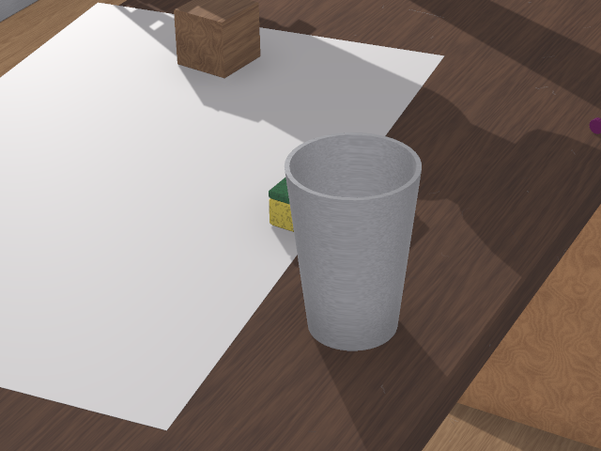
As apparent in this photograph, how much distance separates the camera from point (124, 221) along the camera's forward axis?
1.012 m

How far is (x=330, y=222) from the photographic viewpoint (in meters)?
0.822

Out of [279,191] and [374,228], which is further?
[279,191]

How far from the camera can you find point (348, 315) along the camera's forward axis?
0.862m

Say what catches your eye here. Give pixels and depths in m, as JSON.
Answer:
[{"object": "cube", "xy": [217, 35], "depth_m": 1.183}]

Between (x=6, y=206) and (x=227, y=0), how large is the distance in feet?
0.962

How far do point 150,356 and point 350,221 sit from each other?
0.157 meters

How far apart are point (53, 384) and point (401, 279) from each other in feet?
0.712

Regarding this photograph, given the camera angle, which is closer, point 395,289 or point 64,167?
point 395,289

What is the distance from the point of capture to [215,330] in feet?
2.952

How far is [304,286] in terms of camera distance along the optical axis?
87.3 cm

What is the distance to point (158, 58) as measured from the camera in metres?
1.236

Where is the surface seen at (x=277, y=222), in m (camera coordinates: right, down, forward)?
(-0.016, -0.002, 0.997)

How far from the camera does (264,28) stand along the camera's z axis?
1285mm

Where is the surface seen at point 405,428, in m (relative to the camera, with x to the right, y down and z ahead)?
(0.059, 0.115, 0.817)

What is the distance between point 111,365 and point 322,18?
52.8 centimetres

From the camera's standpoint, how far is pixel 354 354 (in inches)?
34.50

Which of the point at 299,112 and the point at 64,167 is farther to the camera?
the point at 299,112
